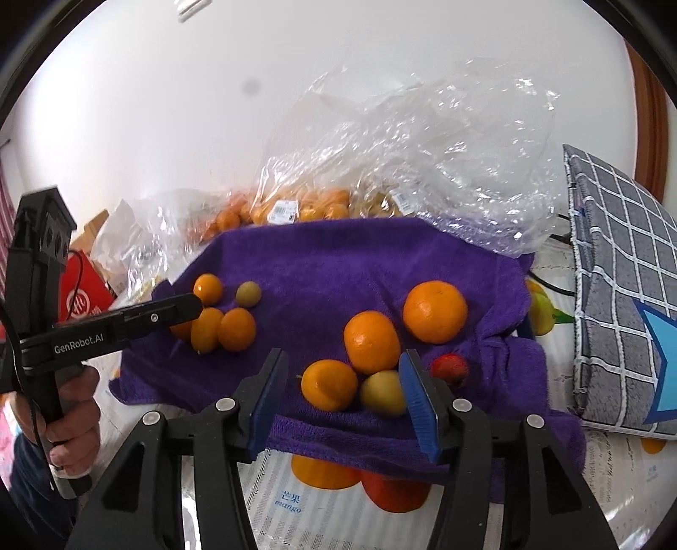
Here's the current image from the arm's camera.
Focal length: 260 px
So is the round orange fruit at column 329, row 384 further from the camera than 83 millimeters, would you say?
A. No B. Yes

B

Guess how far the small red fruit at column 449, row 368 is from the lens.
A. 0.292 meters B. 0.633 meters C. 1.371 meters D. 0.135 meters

D

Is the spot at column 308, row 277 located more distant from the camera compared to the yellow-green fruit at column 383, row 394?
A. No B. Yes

B

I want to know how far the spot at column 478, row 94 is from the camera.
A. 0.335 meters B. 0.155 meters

B

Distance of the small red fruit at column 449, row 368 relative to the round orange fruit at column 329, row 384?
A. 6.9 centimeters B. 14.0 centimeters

A

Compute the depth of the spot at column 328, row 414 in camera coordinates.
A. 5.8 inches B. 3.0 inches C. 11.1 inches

A

